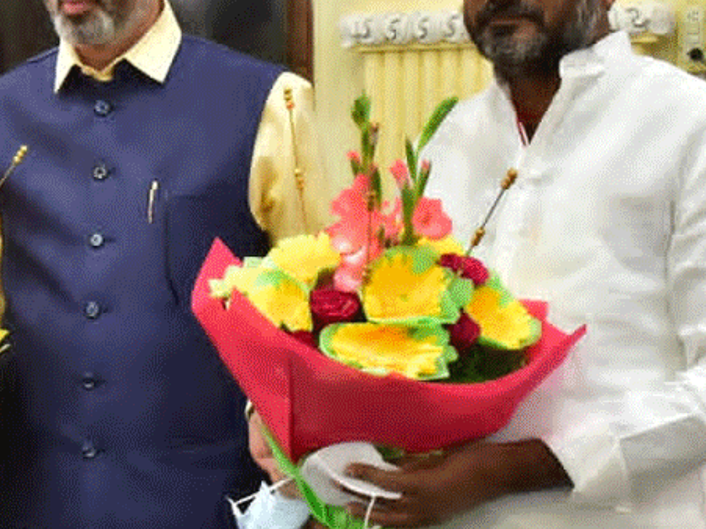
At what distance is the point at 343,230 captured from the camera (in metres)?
1.32

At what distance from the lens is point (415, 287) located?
1.28m

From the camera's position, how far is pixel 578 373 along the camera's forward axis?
1.50 meters

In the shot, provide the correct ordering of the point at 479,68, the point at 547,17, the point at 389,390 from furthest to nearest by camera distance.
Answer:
1. the point at 479,68
2. the point at 547,17
3. the point at 389,390

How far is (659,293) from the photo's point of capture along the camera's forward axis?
1518 millimetres

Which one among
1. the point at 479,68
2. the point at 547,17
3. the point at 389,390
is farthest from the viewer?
the point at 479,68

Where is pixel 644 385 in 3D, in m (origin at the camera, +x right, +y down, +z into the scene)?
(0.31, 0.13, 1.51)

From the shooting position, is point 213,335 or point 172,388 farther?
point 172,388

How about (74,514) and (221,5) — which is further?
(221,5)

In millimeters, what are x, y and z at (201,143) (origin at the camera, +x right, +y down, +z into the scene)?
(-189, -151, 1700)

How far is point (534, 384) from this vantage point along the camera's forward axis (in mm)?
1357

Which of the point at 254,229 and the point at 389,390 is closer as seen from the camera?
the point at 389,390

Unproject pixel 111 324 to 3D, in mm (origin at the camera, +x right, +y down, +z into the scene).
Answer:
(-295, 74, 1659)

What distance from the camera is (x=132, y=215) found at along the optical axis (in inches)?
65.8

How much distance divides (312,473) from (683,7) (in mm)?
3002

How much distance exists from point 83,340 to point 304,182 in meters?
0.34

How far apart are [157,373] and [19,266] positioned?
225mm

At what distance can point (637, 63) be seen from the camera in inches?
63.2

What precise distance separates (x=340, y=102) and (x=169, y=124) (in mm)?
2655

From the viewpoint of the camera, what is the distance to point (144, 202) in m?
1.68

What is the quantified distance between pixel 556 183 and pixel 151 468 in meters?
0.59

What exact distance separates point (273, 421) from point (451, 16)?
2.85 meters

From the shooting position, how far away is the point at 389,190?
1.50 m
